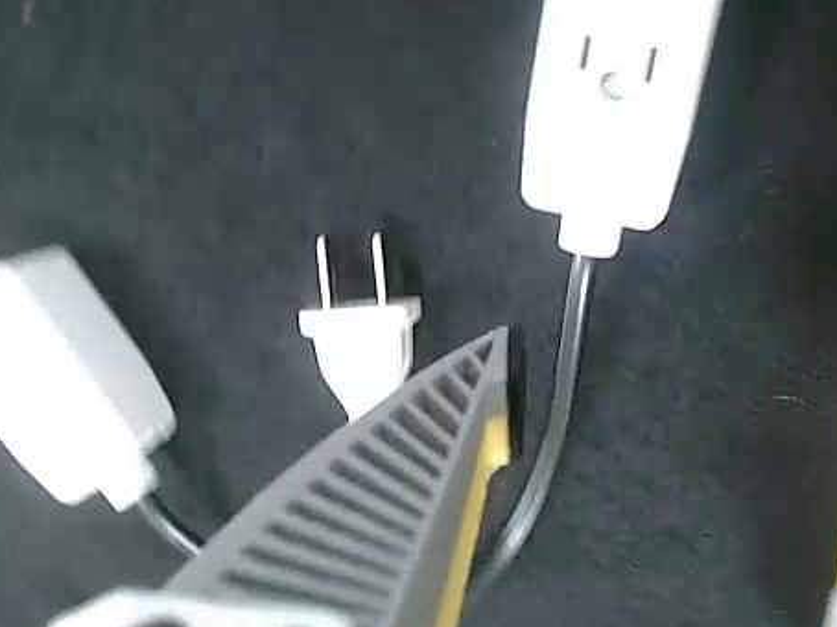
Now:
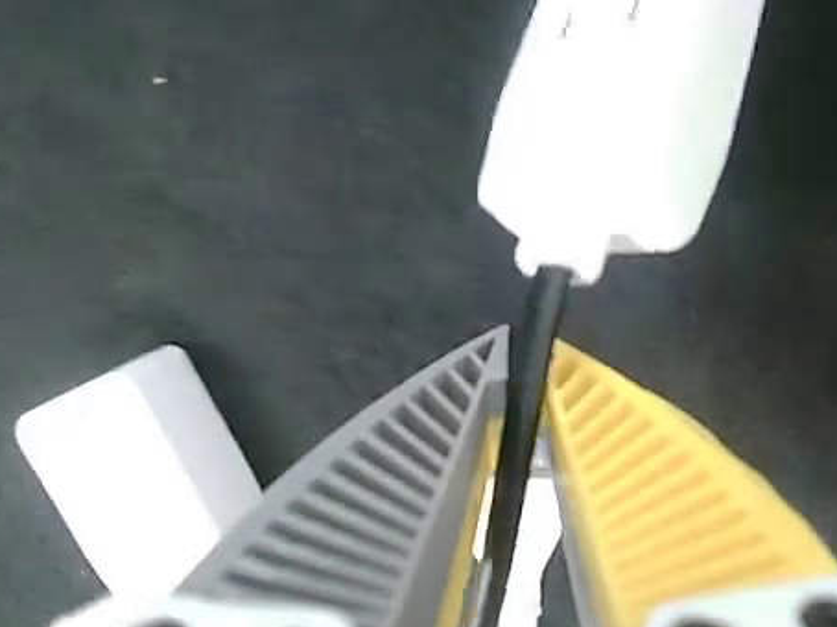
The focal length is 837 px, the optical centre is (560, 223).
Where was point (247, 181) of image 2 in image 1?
[106, 93]
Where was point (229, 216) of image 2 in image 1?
[96, 126]
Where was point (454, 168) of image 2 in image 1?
[270, 53]
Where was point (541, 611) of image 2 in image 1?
hidden
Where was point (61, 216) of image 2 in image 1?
out of view
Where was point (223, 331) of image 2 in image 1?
[106, 229]
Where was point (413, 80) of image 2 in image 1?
out of view
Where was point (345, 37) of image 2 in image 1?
out of view
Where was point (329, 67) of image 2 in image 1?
out of view
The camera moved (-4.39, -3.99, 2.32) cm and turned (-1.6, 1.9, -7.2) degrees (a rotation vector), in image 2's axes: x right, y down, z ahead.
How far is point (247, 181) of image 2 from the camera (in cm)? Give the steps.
Match in image 1: (106, 93)
Lens distortion: small
Corrected for the turn = (106, 93) rotated by (1.6, -1.9, 7.2) degrees = (89, 7)
Shift in y = 7 − 181 = -174 px
Pixels from centre = 7 − 223 = -216 px
Depth = (focal length × move down − pixels from centre × move ahead) / shift = (837 × (-3.99) − (-216) × 2.32) / (-174) = (-3339.63 − (-501.12)) / (-174) = -2838.51 / (-174) = 16.3 cm
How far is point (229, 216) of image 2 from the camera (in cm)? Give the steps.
Match in image 1: (96, 126)
Lens distortion: small
Corrected for the turn = (96, 126) rotated by (1.6, -1.9, 7.2) degrees = (75, 40)
Shift in y = 40 − 216 = -176 px
Pixels from centre = 40 − 223 = -183 px
Depth = (focal length × move down − pixels from centre × move ahead) / shift = (837 × (-3.99) − (-183) × 2.32) / (-176) = (-3339.63 − (-424.56)) / (-176) = -2915.07 / (-176) = 16.6 cm
